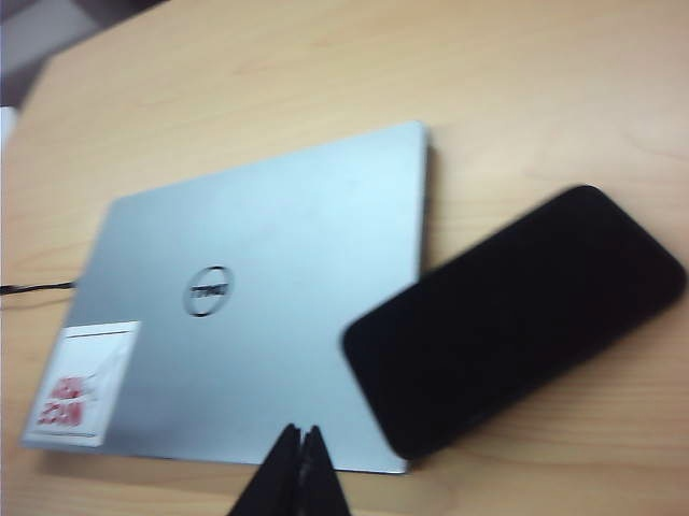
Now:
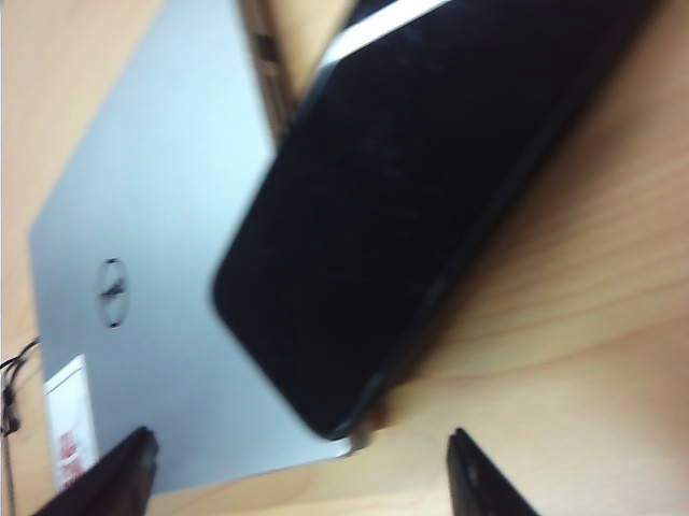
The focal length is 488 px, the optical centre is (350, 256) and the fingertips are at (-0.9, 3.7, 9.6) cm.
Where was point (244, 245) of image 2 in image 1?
[383, 317]
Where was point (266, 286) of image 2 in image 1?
[391, 349]
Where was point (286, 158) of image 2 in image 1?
[431, 283]
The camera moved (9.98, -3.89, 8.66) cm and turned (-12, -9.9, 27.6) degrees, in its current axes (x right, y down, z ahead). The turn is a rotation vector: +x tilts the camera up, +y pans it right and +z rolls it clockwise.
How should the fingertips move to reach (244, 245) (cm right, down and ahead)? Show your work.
In image 1: (383, 317)
Lens distortion: small
Without the rotation = (383, 317) rotated by (12, 9.9, -27.6) degrees = (467, 175)
Disparity in x = 467 − 244 = 223 px
Pixels from centre = 467 − 350 = 117 px
Depth = (focal length × move right − pixels from centre × move ahead) ÷ disparity = (488 × 9.98 − 117 × 8.66) ÷ 223 = (4870.24 − 1013.22) ÷ 223 = 3857.02 ÷ 223 = 17.3 cm
Right of the camera = (x − centre x) × depth ÷ focal length = (244 − 350) × 17.3 ÷ 488 = -3.8 cm
Down from the camera = (y − centre y) × depth ÷ focal length = (245 − 256) × 17.3 ÷ 488 = -0.4 cm
Offset = (right, down, depth) − fingertips = (-3.8, -0.4, 17.3) − (-0.9, 3.7, 9.6) = (-2.9, -4.1, 7.7) cm
Between the fingers? no
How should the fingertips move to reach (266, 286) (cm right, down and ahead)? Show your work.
In image 1: (391, 349)
Lens distortion: small
Without the rotation = (391, 349) rotated by (12, 9.9, -27.6) degrees = (489, 200)
Disparity in x = 489 − 266 = 223 px
Pixels from centre = 489 − 350 = 139 px
Depth = (focal length × move right − pixels from centre × move ahead) ÷ disparity = (488 × 9.98 − 139 × 8.66) ÷ 223 = (4870.24 − 1203.74) ÷ 223 = 3666.5 ÷ 223 = 16.4 cm
Right of the camera = (x − centre x) × depth ÷ focal length = (266 − 350) × 16.4 ÷ 488 = -2.8 cm
Down from the camera = (y − centre y) × depth ÷ focal length = (286 − 256) × 16.4 ÷ 488 = 1.0 cm
Offset = (right, down, depth) − fingertips = (-2.8, 1.0, 16.4) − (-0.9, 3.7, 9.6) = (-1.9, -2.7, 6.8) cm
Between the fingers? no
